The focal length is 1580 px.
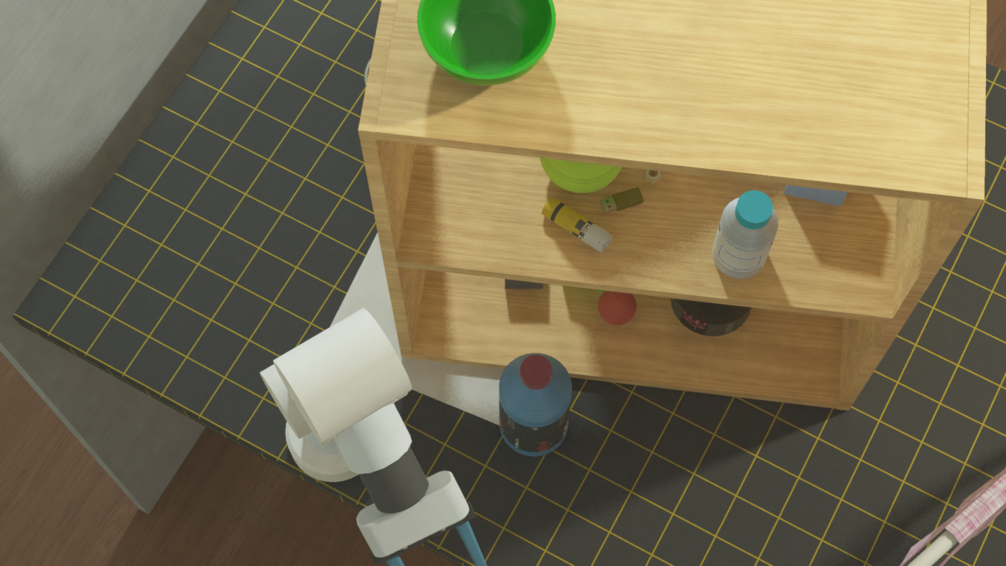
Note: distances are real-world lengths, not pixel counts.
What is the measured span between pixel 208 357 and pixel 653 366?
1.514 ft

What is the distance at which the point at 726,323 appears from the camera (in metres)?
1.595

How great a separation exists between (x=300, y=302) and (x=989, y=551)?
0.745 m

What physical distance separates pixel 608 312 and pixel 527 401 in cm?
17.5

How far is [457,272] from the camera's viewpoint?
4.618 ft

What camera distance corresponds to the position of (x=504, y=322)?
1640mm

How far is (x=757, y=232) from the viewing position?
1.320 metres

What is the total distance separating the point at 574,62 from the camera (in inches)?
47.13

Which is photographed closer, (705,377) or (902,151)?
(902,151)

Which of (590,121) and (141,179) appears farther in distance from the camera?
(141,179)

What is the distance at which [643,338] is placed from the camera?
1.632 meters

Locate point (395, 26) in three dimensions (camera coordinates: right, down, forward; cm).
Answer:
(-8.2, -19.6, 121.0)

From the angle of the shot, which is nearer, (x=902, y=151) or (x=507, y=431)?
(x=902, y=151)

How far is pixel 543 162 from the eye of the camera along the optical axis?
4.565 ft

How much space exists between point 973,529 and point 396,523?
446mm

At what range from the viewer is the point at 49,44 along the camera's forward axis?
5.213 feet

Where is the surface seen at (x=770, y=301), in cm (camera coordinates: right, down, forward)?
(23.5, 1.6, 138.4)
